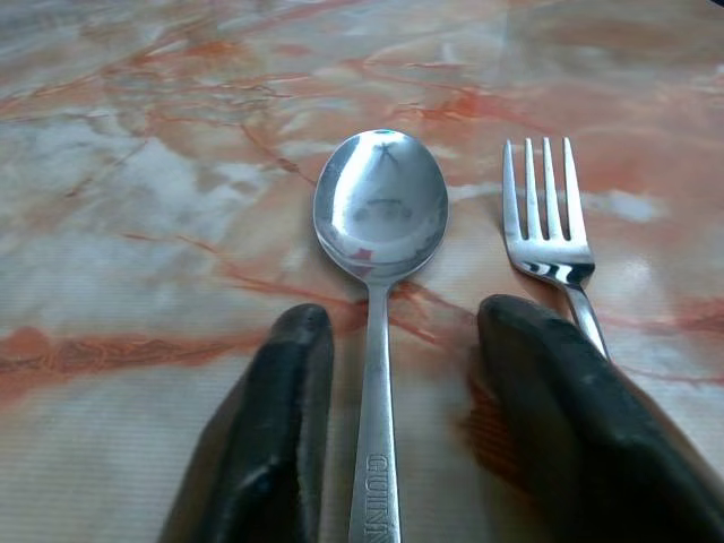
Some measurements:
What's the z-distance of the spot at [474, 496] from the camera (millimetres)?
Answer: That's 86 millimetres.
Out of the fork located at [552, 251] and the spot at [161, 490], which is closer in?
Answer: The spot at [161, 490] is closest.
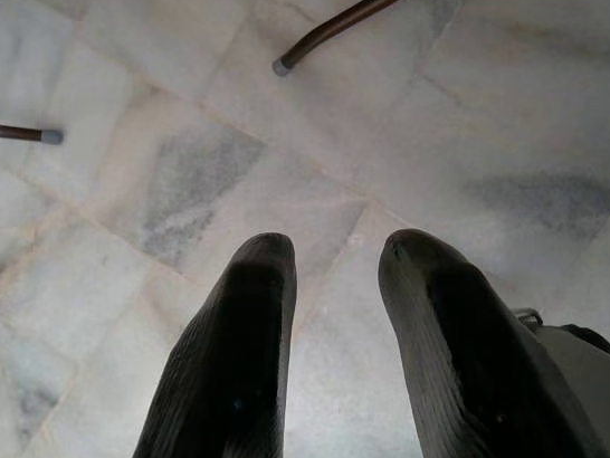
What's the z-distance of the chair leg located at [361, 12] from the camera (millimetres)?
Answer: That's 565 millimetres.
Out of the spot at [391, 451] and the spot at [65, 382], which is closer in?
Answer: The spot at [391, 451] is closest.
